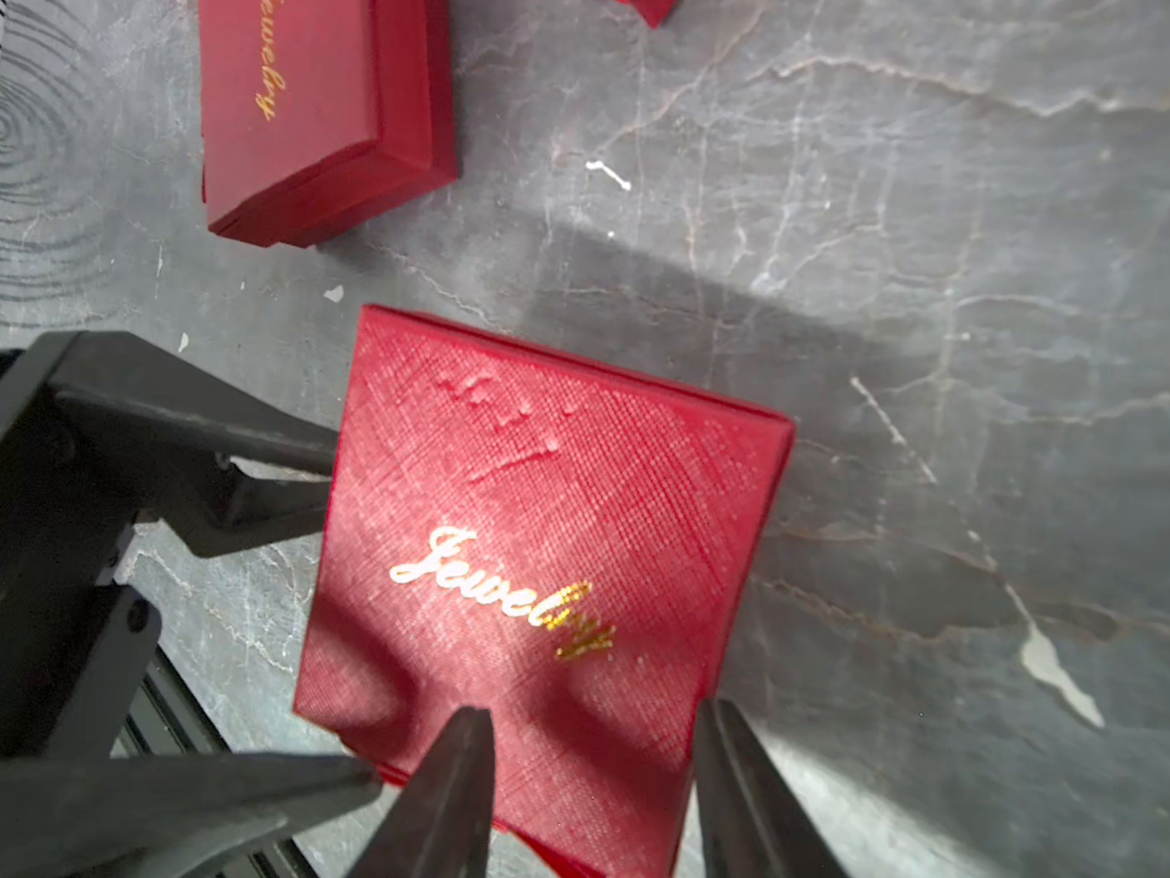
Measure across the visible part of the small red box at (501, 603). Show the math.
True size ≈ 8.1 cm
Edge pixels: (322, 554), (720, 664)
Size in the image = √((720 − 322)² + (664 − 554)²) = 413 px
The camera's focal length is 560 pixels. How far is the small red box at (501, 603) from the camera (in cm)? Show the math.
Depth = focal length × true size ÷ size in the image = 560 × 8.1 ÷ 413 = 11.0 cm
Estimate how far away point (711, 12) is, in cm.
13.1
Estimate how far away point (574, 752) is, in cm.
10.1
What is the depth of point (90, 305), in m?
0.33
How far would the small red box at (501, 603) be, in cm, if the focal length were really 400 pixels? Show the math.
Depth = focal length × true size ÷ size in the image = 400 × 8.1 ÷ 413 = 7.8 cm
